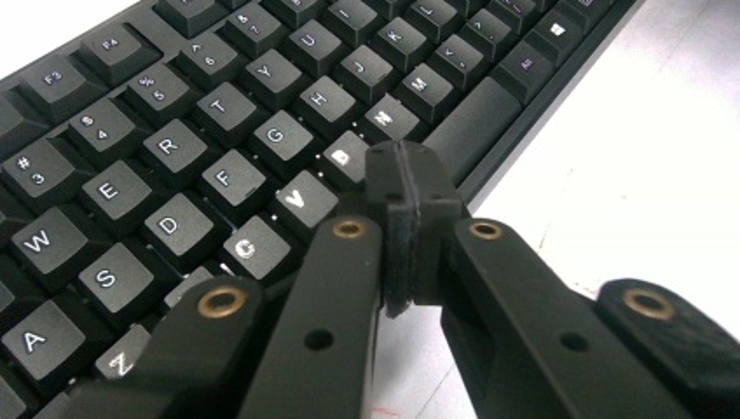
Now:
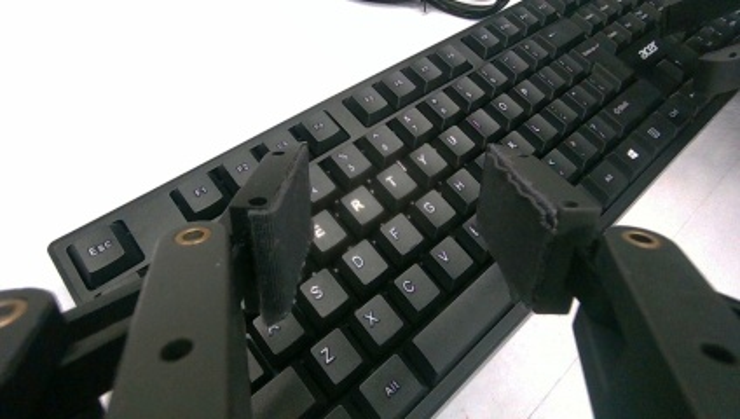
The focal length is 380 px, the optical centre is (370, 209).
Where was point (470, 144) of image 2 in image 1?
[335, 41]
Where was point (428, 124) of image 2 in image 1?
[274, 23]
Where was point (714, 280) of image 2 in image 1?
[666, 176]
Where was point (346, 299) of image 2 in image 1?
[152, 280]
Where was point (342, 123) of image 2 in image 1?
[152, 37]
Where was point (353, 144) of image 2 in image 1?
[168, 64]
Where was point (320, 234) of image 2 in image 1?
[112, 196]
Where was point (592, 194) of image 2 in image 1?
[505, 88]
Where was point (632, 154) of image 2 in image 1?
[557, 30]
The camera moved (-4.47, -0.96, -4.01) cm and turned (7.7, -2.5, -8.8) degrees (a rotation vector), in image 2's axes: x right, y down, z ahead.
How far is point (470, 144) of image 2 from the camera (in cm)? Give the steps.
Same point in image 1: (335, 41)
Lens distortion: small
Corrected for the turn = (335, 41) rotated by (-7.7, 2.5, 8.8) degrees = (374, 97)
Disparity in x = 374 - 470 = -96 px
Pixels from centre = 374 - 370 = 4 px
Depth = (focal length * move right - pixels from centre * move ahead) / disparity = (380 * (-4.47) - 4 * (-4.01)) / (-96) = (-1698.6 - (-16.04)) / (-96) = -1682.56 / (-96) = 17.5 cm
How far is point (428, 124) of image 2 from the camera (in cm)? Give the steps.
Same point in image 1: (274, 23)
Lens distortion: small
Corrected for the turn = (274, 23) rotated by (-7.7, 2.5, 8.8) degrees = (320, 74)
Disparity in x = 320 - 428 = -108 px
Pixels from centre = 320 - 370 = -50 px
Depth = (focal length * move right - pixels from centre * move ahead) / disparity = (380 * (-4.47) - (-50) * (-4.01)) / (-108) = (-1698.6 - 200.5) / (-108) = -1899.1 / (-108) = 17.6 cm
